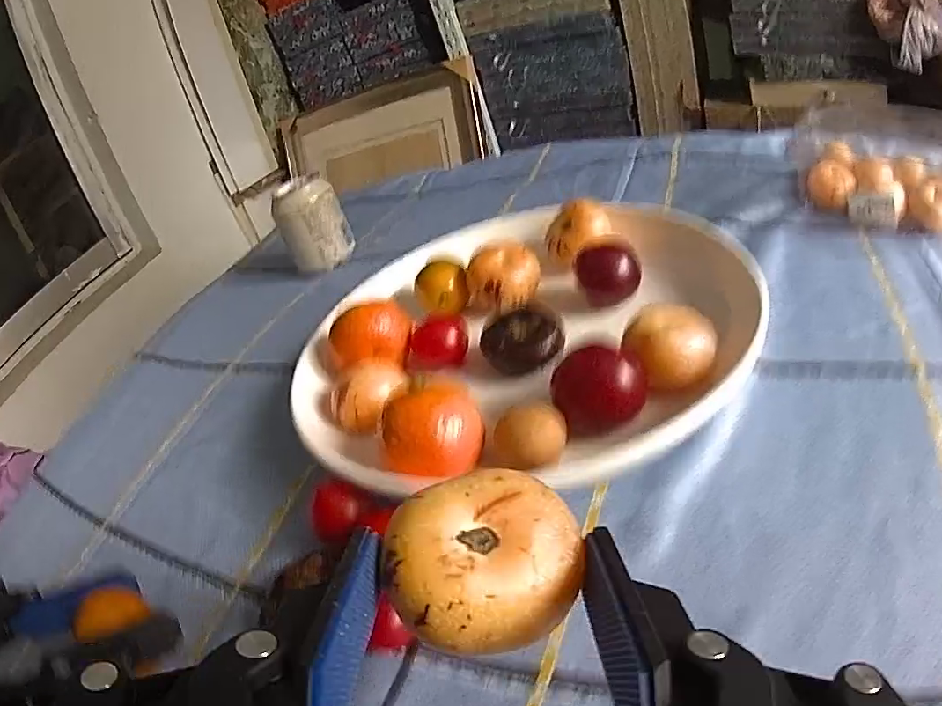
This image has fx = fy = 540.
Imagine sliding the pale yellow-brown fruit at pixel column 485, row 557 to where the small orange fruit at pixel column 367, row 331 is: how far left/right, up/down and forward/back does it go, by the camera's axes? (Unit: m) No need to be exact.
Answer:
left: 0.06 m, up: 0.07 m and forward: 0.18 m
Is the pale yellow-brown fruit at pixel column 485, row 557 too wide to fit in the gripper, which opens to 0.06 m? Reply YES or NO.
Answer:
NO
